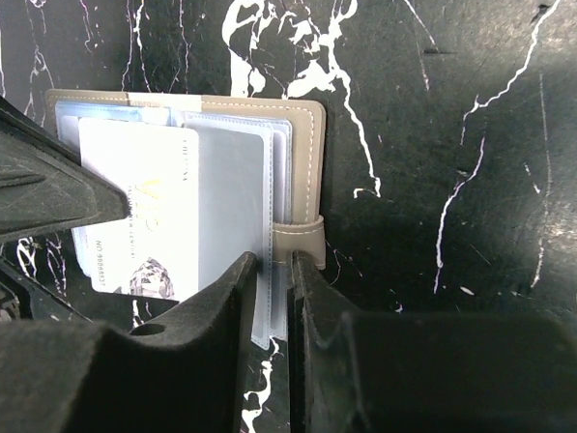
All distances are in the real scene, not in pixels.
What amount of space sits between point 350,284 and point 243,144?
0.224 feet

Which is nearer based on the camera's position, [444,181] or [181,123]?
[444,181]

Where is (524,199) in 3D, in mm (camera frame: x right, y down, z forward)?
(69, -5, 110)

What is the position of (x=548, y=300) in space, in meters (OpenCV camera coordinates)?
(0.079, 0.025, 0.114)

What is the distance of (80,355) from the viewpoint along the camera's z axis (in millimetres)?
31

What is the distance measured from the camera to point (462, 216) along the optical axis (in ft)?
0.395

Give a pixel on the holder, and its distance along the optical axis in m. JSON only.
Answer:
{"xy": [300, 144], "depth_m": 0.139}

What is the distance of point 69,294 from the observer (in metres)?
0.280

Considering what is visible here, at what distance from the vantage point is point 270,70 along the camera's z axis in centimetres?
14.2

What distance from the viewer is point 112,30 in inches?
7.12

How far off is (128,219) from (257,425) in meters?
0.129

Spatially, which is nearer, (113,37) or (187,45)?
(187,45)

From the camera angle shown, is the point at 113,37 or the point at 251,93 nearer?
the point at 251,93

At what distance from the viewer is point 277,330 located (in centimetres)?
16.6

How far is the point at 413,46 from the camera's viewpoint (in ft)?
0.376

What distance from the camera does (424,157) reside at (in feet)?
0.399

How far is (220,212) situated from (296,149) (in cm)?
4.4

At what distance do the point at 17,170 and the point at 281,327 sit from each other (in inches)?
5.00
